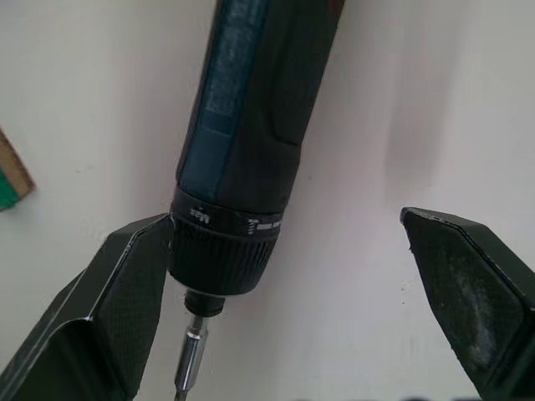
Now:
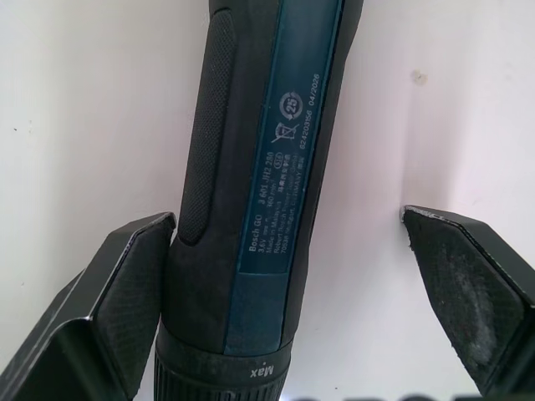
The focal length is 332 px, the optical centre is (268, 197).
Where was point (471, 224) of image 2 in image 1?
on the gripper
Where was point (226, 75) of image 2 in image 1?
moved
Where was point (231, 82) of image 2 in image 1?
moved
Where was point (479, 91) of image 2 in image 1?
out of view
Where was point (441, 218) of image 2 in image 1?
on the gripper
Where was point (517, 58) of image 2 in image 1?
out of view
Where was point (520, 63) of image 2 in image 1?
out of view
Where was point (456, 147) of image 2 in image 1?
out of view
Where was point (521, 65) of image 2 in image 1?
out of view
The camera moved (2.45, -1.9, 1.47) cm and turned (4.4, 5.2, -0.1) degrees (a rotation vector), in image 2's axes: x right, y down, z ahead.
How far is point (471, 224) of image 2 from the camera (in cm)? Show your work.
In image 1: it moves with the camera, so can't triangulate
Depth by eye ≈ 7.4 cm
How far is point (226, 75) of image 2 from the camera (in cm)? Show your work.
In image 1: it moved, so can't triangulate
Depth by eye ≈ 7.2 cm
